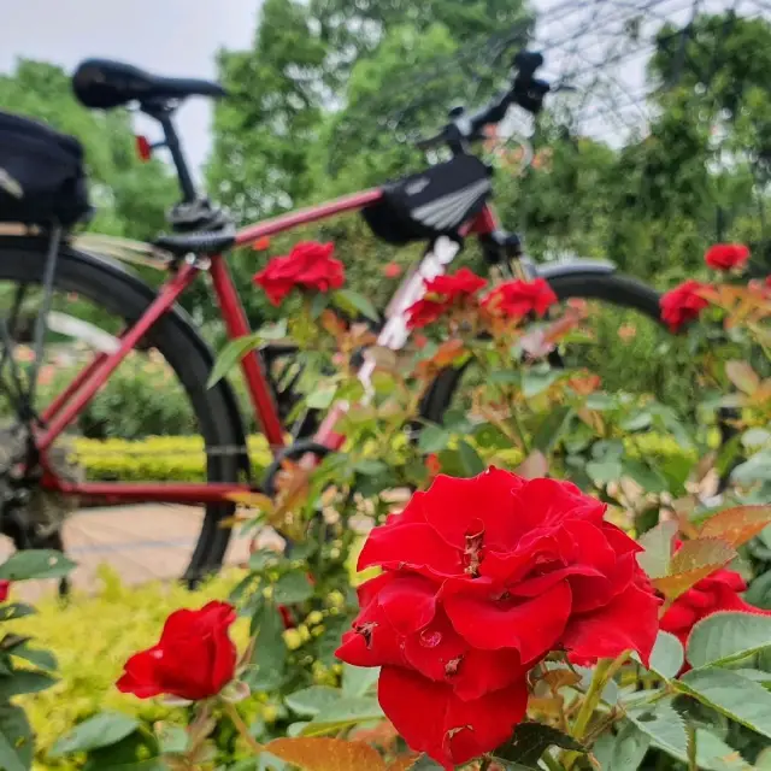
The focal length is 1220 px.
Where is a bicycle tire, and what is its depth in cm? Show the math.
Location: (563, 290)
Edges: (421, 406), (635, 278)
Size in the image = sqrt((635 - 421)^2 + (406 - 278)^2) = 249 px
Actual size: about 42.8 cm
Distance from the camera = focal length * actual size / size in the image = 1220 * 42.8 / 249 = 209.7 cm
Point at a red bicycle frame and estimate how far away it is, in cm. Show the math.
Location: (249, 363)
Edges: (43, 478), (488, 207)
Size in the image = sqrt((488 - 43)^2 + (478 - 207)^2) = 521 px
Actual size: about 80.0 cm
Distance from the camera = focal length * actual size / size in the image = 1220 * 80.0 / 521 = 187.3 cm
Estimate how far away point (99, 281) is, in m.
1.82
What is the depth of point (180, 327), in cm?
186.1
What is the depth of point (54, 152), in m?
1.73
